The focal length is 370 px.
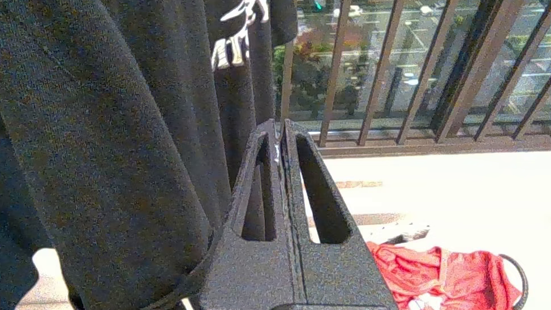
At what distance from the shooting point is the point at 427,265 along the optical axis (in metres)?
0.90

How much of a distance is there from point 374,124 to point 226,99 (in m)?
0.95

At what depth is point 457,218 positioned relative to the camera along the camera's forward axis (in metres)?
1.41

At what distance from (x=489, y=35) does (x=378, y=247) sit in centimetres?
60.2

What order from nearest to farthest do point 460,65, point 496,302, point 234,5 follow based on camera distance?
point 234,5 → point 496,302 → point 460,65

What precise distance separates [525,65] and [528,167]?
34.7 cm

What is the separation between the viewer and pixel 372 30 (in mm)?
951

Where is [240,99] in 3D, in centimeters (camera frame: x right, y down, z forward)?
(-3.2, -5.0, 33.3)

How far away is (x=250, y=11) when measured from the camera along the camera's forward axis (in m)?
0.34

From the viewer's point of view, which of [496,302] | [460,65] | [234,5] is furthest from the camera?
[460,65]

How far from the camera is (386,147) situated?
121.0 centimetres

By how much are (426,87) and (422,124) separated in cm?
15.8

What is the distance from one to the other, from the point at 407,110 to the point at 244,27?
0.96m

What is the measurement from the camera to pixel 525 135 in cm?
126.2

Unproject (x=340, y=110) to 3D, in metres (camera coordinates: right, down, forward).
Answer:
(0.192, -0.137, 1.143)

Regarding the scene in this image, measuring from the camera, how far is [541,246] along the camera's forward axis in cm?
136.4

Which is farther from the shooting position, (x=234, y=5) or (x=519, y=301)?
(x=519, y=301)

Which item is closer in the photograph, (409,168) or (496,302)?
(496,302)

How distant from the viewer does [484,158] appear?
125.5 cm

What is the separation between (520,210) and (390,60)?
0.81 metres

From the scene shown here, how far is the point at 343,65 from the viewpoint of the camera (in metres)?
1.02

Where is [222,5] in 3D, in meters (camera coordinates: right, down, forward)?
(-0.041, -0.115, 0.279)

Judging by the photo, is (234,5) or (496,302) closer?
(234,5)
